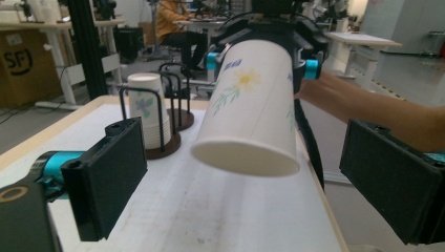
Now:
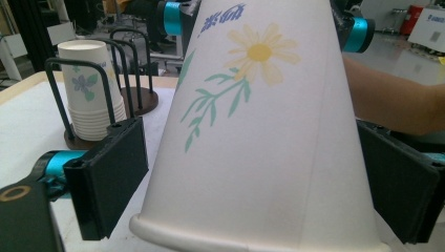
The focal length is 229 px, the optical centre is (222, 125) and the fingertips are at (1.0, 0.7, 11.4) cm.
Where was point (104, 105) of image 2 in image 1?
[156, 121]
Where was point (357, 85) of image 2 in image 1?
[357, 104]
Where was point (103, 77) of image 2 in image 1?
[158, 100]
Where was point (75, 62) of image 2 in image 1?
[139, 89]
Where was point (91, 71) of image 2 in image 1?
[149, 96]
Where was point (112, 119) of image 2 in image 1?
[161, 132]
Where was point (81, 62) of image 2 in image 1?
[143, 89]
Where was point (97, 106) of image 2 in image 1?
[151, 122]
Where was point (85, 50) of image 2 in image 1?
[146, 81]
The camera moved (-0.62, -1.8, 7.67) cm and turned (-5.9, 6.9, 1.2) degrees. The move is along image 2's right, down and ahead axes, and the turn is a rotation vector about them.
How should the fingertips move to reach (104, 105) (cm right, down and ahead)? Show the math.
In image 1: (156, 121)
Lens distortion: small
With the camera's turn undone = (156, 121) rotated by (5.9, -6.9, -1.2) degrees = (124, 98)
Parallax in x = 124 - 104 = 20 px
Pixels from centre = 124 - 222 = -98 px
Depth = (focal length · move right - pixels from centre · move ahead) / parallax = (229 · (-0.62) - (-98) · 7.67) / 20 = (-141.98 - (-751.66)) / 20 = 609.68 / 20 = 30.5 cm
Right of the camera ≈ -15.9 cm
Down from the camera ≈ -2.8 cm
Offset = (right, down, depth) - fingertips = (-15.9, -2.8, 30.5) - (1.0, 0.7, 11.4) = (-16.9, -3.5, 19.1) cm
If I closed now, would that point be between the fingertips? no
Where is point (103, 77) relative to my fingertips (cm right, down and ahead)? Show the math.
In image 1: (158, 100)
Lens distortion: small
With the camera's turn undone = (158, 100) rotated by (5.9, -6.9, -1.2) degrees = (125, 76)
Parallax in x = 125 - 103 = 22 px
Pixels from centre = 125 - 222 = -97 px
Depth = (focal length · move right - pixels from centre · move ahead) / parallax = (229 · (-0.62) - (-97) · 7.67) / 22 = (-141.98 - (-743.99)) / 22 = 602.01 / 22 = 27.4 cm
Right of the camera ≈ -14.4 cm
Down from the camera ≈ -5.9 cm
Offset = (right, down, depth) - fingertips = (-14.4, -5.9, 27.4) - (1.0, 0.7, 11.4) = (-15.4, -6.6, 16.0) cm
If I closed now, would that point be between the fingertips? no
